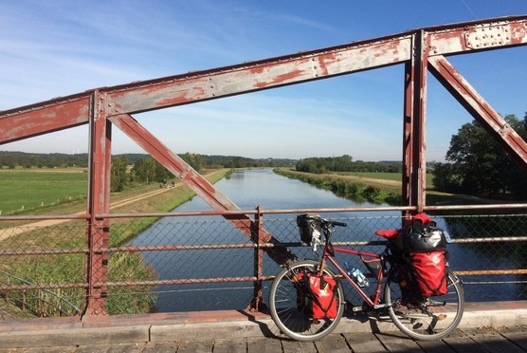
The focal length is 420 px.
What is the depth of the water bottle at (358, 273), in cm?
415.6
